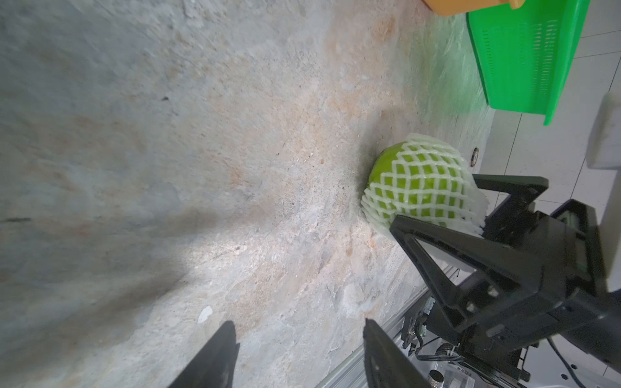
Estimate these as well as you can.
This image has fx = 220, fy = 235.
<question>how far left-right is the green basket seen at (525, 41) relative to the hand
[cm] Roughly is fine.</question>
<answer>right by 27 cm</answer>
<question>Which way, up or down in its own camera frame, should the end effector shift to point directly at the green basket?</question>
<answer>up</answer>
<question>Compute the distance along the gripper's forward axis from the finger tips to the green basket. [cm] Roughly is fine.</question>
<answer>25 cm</answer>
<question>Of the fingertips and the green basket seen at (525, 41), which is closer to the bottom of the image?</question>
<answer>the fingertips</answer>
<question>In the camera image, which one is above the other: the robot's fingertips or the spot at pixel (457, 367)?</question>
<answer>the robot's fingertips</answer>
